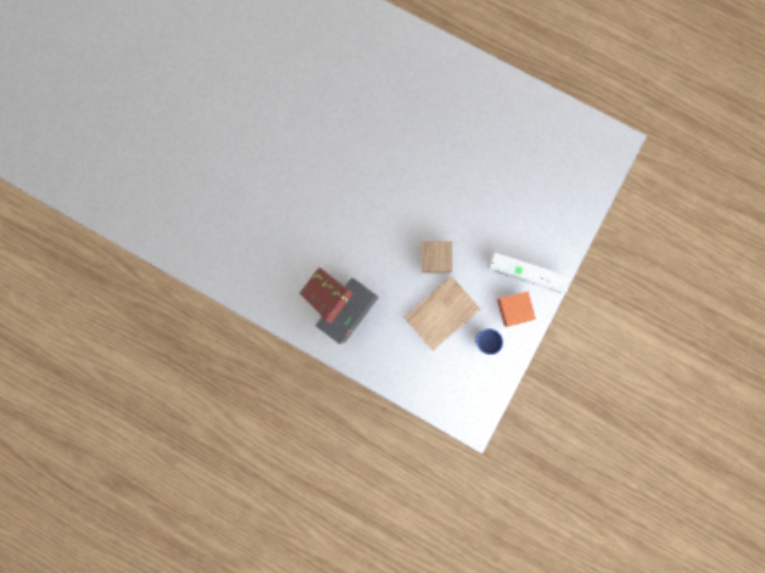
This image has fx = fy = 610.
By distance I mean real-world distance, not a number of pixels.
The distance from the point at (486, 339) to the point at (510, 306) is 86 mm.
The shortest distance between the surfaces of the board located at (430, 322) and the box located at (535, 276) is 59 mm.
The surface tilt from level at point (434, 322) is 0°.
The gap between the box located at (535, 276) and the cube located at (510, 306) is 19 mm.
